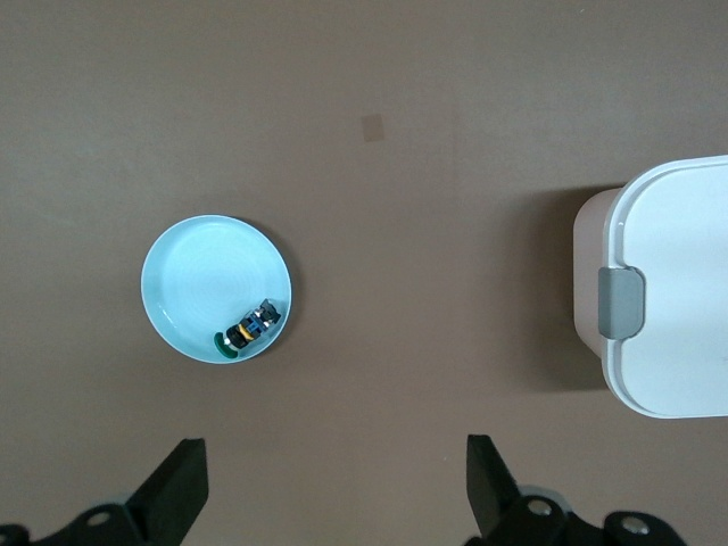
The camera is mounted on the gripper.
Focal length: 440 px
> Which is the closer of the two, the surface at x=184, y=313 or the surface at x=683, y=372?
the surface at x=683, y=372
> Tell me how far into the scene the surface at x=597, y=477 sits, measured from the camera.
roughly 0.582m
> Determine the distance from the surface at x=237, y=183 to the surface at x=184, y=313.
roughly 0.178m
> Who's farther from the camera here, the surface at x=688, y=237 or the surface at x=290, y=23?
the surface at x=290, y=23
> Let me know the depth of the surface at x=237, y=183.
roughly 0.529m
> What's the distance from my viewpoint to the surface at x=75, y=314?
roughly 0.565m
